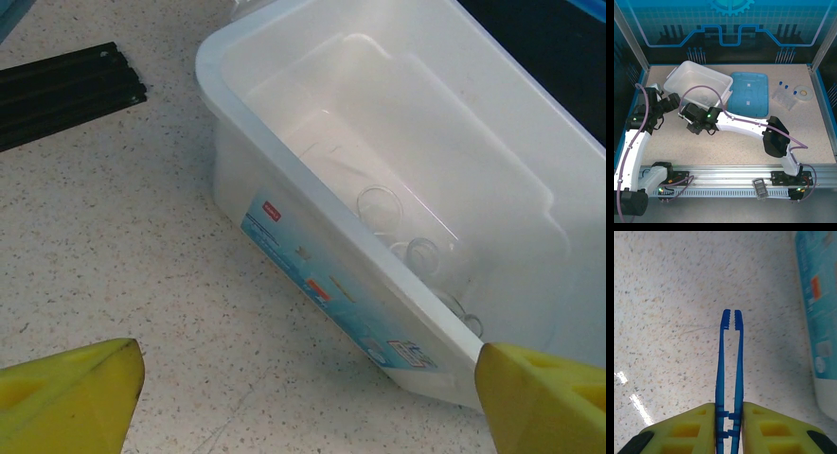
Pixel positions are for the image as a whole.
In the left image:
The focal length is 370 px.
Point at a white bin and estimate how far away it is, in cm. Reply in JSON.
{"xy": [284, 123], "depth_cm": 39.3}
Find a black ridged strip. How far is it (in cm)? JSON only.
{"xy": [67, 89], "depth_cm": 32.8}
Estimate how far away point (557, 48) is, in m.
0.496
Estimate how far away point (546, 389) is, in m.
0.067
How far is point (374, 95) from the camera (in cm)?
38.8
